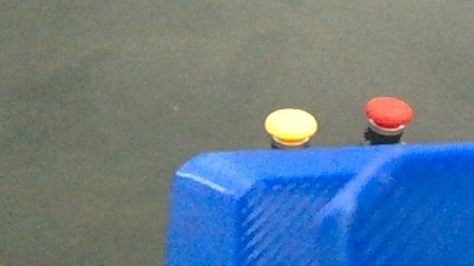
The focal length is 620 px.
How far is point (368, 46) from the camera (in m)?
0.804
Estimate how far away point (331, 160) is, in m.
0.116
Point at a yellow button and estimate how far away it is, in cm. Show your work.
Position in the image: (292, 126)
Endpoints: (265, 126), (316, 126)
Apparent size = 316 − 265 = 51 px
Physical size ≈ 3.9 cm
Depth = focal length × physical size ÷ apparent size = 620 × 3.9 ÷ 51 = 47.4 cm
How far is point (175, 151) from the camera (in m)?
0.568
